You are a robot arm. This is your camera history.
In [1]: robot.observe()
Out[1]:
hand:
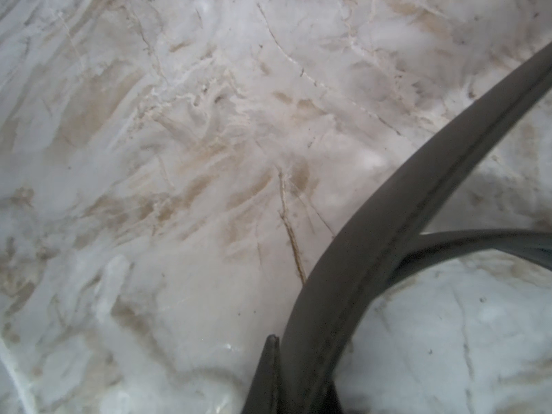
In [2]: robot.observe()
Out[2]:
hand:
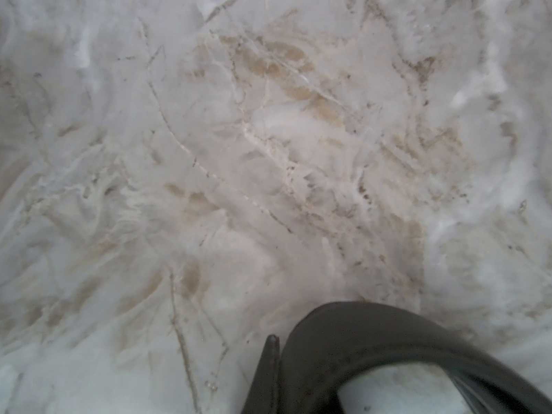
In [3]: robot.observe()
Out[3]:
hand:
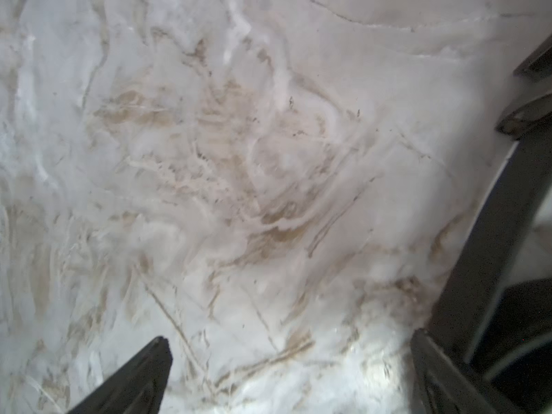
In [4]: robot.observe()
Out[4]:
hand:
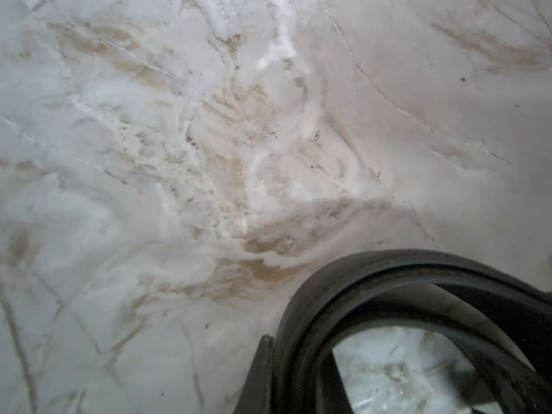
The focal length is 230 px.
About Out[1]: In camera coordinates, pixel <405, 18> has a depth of 11.3 cm.
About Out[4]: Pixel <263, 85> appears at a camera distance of 12.5 cm.
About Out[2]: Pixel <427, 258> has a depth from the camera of 9.2 cm.
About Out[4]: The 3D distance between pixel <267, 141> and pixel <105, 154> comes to 7.5 cm.
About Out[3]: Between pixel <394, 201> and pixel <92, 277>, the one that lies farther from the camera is pixel <92, 277>.
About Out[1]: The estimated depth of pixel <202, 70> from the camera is 12.3 cm.
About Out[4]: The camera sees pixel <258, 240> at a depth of 10.5 cm.
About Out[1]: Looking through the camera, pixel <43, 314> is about 11.0 cm away.
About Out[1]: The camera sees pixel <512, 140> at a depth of 9.7 cm.
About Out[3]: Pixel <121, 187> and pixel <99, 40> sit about 9.7 cm from each other.
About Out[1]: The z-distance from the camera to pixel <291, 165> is 10.8 cm.
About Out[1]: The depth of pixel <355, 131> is 10.7 cm.
